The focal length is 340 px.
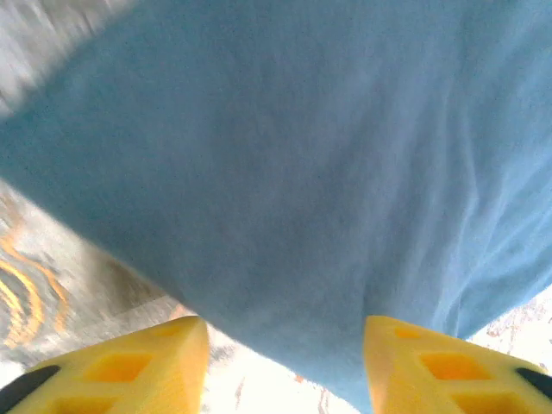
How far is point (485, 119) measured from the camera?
0.383 ft

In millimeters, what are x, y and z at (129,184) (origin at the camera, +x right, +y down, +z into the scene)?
(-37, -6, 82)

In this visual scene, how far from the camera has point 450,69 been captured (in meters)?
0.105

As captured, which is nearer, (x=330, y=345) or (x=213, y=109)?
(x=213, y=109)

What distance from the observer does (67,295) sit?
85mm

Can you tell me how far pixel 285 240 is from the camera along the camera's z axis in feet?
0.345

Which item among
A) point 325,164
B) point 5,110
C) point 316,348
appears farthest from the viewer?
point 316,348

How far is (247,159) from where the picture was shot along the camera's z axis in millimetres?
93

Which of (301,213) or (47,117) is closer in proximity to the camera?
(47,117)

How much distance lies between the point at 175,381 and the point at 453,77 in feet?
0.377

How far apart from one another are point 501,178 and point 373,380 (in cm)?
9.1

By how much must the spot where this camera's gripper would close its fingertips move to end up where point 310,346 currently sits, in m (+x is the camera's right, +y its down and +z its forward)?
(0.010, 0.017, 0.033)

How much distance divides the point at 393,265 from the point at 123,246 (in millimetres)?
89

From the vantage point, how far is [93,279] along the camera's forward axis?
87 mm

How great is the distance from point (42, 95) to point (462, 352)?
100 millimetres

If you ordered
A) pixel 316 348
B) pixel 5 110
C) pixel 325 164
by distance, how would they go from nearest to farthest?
pixel 5 110 → pixel 325 164 → pixel 316 348

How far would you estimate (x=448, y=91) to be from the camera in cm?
10.8

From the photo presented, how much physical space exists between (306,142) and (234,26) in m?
0.035

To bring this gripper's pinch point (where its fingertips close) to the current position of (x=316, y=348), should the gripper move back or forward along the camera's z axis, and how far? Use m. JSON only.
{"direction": "forward", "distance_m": 0.034}

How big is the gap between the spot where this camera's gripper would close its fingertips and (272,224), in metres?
0.031

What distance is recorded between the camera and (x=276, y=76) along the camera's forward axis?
0.283 feet

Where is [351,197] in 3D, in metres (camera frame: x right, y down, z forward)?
(0.022, -0.003, 0.107)

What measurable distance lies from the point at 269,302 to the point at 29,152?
7.8 centimetres

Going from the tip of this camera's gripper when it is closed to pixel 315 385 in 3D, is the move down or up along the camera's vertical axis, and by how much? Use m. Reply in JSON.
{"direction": "down", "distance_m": 0.050}

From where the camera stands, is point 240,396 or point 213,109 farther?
point 240,396

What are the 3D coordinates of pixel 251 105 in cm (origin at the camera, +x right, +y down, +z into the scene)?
(-0.7, -2.6, 8.7)

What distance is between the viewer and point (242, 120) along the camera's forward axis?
8.8cm
